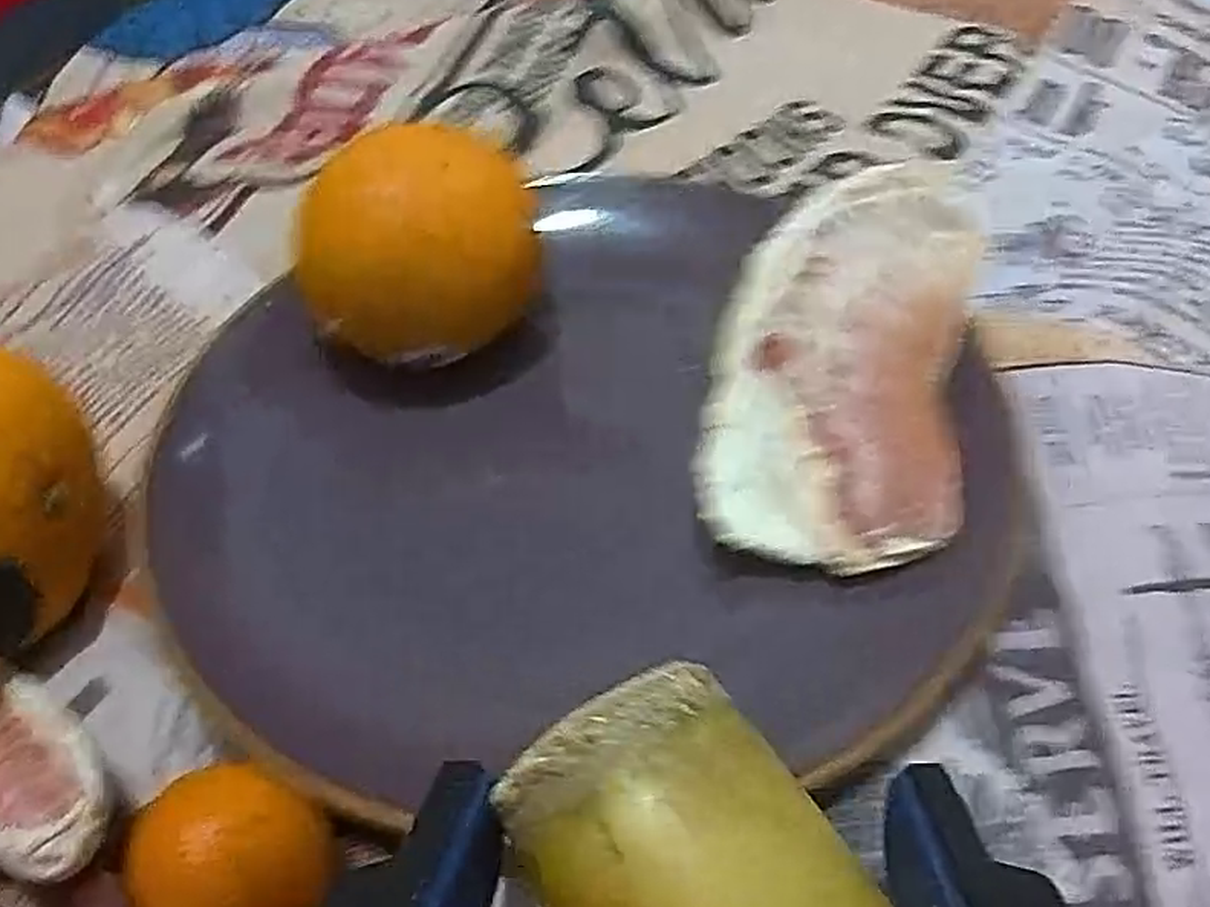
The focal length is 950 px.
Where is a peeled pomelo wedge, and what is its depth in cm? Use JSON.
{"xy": [828, 453], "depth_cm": 19.0}
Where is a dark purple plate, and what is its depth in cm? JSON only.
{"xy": [393, 571], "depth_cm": 18.9}
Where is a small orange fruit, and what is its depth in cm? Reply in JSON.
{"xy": [419, 253], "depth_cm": 19.8}
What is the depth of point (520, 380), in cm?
22.5
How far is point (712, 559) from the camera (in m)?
0.192
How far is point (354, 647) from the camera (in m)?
0.175
